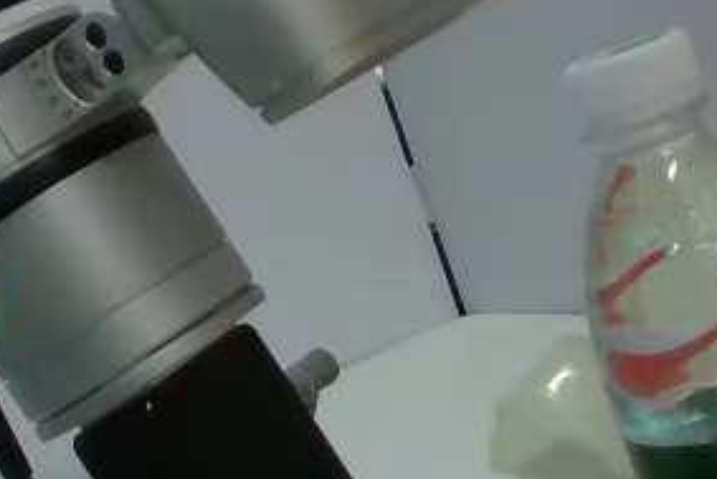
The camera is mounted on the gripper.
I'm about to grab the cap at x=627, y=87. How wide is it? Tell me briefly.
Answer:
The true width of the cap at x=627, y=87 is 0.7 in.
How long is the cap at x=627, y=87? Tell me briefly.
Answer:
Along its longest axis, the cap at x=627, y=87 measures 1.1 in.
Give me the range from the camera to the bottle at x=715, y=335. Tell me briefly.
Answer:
The distance from the camera to the bottle at x=715, y=335 is 14.6 in.
